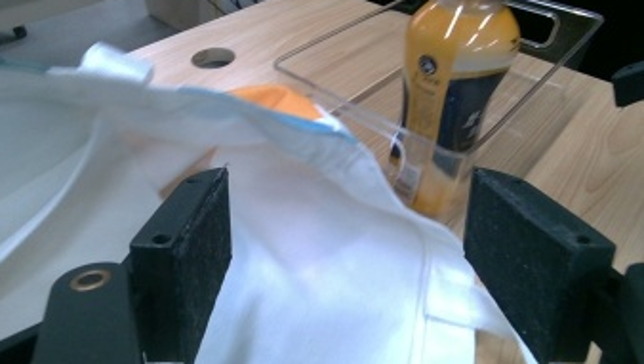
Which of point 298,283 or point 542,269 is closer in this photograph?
point 542,269

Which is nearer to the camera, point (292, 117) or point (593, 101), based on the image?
point (292, 117)

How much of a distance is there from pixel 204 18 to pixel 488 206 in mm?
1779

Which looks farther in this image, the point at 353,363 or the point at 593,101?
the point at 593,101

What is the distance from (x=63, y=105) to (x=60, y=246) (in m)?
0.10

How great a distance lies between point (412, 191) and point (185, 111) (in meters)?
0.15

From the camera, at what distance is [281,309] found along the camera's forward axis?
0.644 feet

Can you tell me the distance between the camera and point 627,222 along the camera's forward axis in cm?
29.9

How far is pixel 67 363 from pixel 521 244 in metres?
0.08

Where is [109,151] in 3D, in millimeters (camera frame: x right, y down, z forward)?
(-121, -17, 229)

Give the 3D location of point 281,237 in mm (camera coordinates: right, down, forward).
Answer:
(-23, 31, 234)

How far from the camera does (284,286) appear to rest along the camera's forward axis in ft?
0.67

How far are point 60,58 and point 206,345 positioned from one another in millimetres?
1880

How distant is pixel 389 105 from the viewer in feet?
1.31

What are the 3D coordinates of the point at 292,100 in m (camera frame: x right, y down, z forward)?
(-0.020, -0.054, 0.273)

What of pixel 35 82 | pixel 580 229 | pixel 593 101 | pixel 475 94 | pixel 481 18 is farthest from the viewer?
pixel 593 101

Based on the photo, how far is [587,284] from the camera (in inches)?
2.75

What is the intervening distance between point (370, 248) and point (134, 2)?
7.406ft

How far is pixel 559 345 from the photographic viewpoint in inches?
2.93

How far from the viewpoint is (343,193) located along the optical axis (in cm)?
25.1

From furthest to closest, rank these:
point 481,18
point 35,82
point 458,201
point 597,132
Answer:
point 597,132 > point 458,201 > point 481,18 > point 35,82

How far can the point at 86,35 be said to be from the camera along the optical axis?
1.79 m

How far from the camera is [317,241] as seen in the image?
24.0 centimetres
